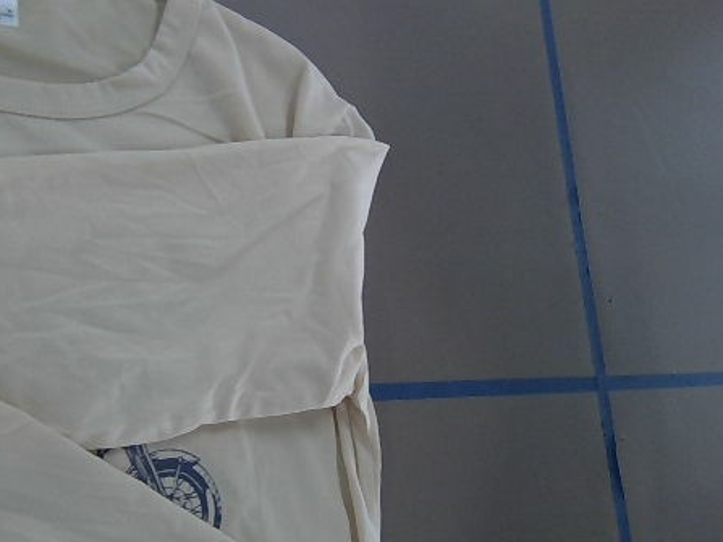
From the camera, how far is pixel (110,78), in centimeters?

approximately 37.5 centimeters

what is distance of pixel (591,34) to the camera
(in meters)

approximately 0.598 meters

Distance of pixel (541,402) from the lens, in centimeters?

approximately 47.8 centimeters

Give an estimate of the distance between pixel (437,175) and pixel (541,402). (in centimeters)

approximately 15.7 centimeters

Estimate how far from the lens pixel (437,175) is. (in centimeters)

approximately 47.8 centimeters

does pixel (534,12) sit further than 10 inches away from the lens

yes

